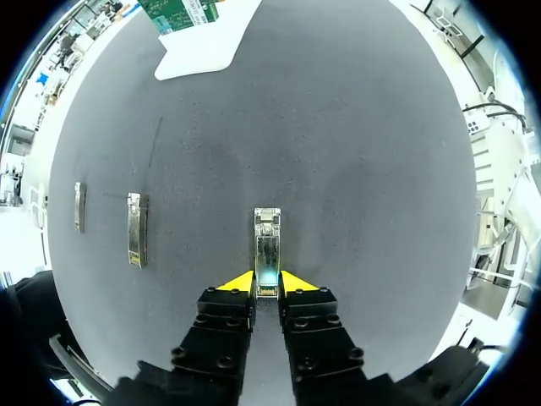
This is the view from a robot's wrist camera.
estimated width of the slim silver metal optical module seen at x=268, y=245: 1.5 cm.
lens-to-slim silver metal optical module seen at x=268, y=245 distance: 10.4 cm.
